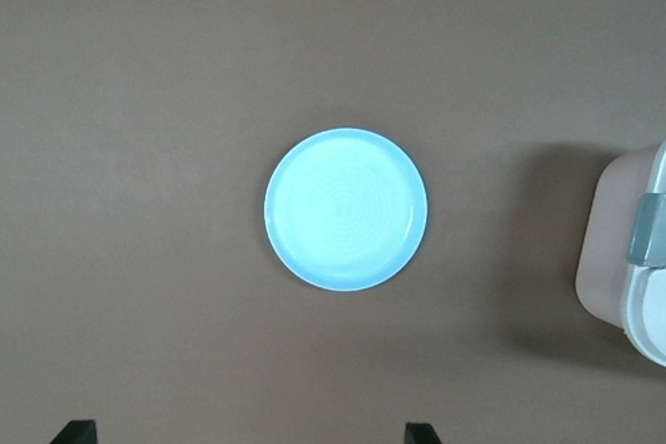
Planning a pinch grasp on the blue plate at 346,209: how wide is it?
About 7 inches.
